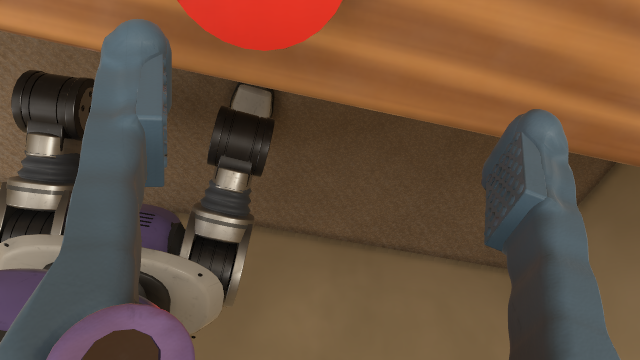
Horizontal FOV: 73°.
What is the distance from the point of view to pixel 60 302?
0.198 ft

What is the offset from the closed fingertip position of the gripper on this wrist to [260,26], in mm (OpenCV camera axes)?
(-29, -34, 25)

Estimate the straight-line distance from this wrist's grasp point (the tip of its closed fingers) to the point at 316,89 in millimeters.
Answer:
174

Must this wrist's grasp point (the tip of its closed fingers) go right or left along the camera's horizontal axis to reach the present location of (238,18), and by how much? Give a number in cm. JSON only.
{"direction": "left", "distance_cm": 3.6}

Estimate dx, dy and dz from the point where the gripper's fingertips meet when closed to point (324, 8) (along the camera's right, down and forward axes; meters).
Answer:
(-0.005, -0.039, 0.021)

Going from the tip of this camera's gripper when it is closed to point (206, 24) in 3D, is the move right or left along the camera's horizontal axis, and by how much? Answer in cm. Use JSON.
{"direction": "left", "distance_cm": 4.9}

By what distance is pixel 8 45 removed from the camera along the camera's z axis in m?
1.094

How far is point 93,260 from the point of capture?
0.218ft

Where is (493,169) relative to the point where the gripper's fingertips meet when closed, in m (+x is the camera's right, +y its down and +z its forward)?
(0.047, 0.020, 0.001)

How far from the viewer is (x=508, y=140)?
130 millimetres

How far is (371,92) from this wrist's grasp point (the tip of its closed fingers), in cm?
17.6

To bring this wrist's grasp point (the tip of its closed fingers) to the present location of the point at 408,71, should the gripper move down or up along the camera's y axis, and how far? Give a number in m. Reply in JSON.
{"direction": "up", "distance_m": 0.050}

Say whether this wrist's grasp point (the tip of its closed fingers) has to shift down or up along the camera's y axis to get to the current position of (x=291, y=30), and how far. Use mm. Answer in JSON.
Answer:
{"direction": "up", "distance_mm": 33}

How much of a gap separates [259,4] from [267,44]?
0.017 m

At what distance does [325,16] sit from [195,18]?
48 millimetres

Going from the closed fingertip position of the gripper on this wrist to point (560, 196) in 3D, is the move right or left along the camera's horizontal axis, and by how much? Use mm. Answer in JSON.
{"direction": "right", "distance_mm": 54}

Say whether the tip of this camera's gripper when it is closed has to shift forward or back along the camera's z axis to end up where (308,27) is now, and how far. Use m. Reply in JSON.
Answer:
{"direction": "forward", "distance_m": 0.026}

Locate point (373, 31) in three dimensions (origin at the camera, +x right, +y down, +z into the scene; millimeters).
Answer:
(34, -94, 274)

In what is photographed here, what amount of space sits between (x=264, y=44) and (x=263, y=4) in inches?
0.66

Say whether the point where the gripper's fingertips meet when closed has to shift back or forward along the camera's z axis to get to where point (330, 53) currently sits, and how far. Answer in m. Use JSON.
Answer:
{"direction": "forward", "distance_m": 0.151}
